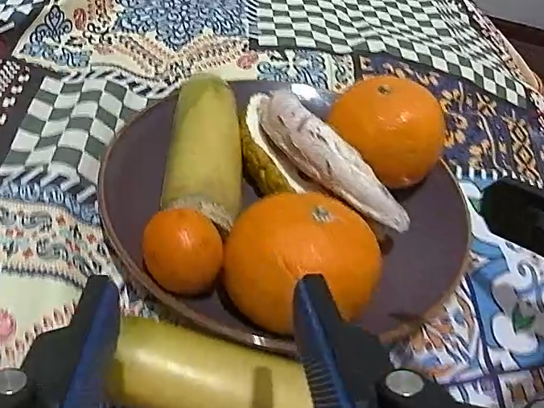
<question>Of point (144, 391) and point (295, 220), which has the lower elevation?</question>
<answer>point (144, 391)</answer>
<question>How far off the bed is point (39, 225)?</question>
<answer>0.0 cm</answer>
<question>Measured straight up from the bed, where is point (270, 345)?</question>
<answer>2.3 cm</answer>
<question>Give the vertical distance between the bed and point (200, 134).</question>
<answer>2.5 cm</answer>
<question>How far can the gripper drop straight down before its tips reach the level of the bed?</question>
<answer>7.5 cm</answer>
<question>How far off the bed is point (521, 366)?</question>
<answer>1.7 cm</answer>
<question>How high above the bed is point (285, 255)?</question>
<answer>5.0 cm</answer>
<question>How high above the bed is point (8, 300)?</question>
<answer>0.0 cm</answer>
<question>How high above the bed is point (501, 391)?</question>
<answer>1.6 cm</answer>
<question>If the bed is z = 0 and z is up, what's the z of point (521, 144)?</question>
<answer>1.6 cm</answer>
